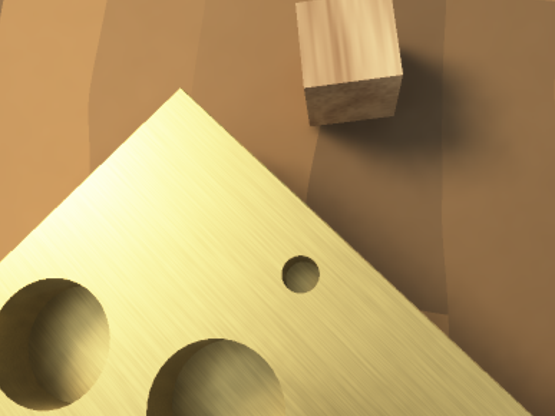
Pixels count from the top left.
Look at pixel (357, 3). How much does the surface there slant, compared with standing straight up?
About 90°
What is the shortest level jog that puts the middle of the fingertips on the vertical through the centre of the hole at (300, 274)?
About 5 cm
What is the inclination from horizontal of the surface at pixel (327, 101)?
About 90°
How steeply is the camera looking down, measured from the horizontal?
About 74°
